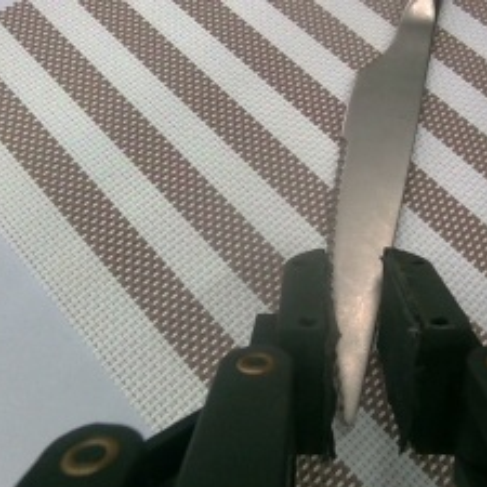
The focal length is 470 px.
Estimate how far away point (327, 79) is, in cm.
14.0
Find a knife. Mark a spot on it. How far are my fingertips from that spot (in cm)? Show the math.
Where the fingertips would meet: pixel (350, 290), depth ≈ 11.4 cm
Knife: pixel (384, 104), depth ≈ 13.2 cm
Forward = object depth - fingertip depth = 13.2 - 11.4 = 1.8 cm
Right of the fingertips ≈ 1.1 cm
Down from the fingertips ≈ -5.1 cm
Distance = √(forward² + right² + down²) = √(1.8² + 1.1² + (-5.1)²) = 5.5 cm
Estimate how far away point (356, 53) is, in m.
0.144
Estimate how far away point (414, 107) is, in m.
0.133
